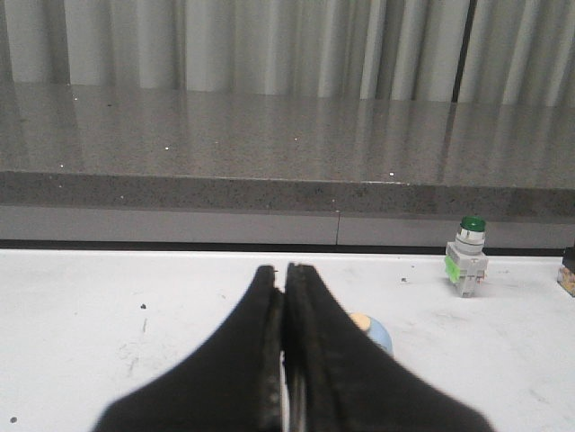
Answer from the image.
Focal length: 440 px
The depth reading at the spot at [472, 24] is 108.0 cm.
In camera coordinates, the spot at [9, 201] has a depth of 50.5 cm.
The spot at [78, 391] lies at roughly 33.4 cm from the camera.
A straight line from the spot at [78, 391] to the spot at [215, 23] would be 89.4 cm long.
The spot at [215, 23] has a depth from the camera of 103.9 cm.
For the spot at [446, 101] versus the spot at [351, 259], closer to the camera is the spot at [351, 259].
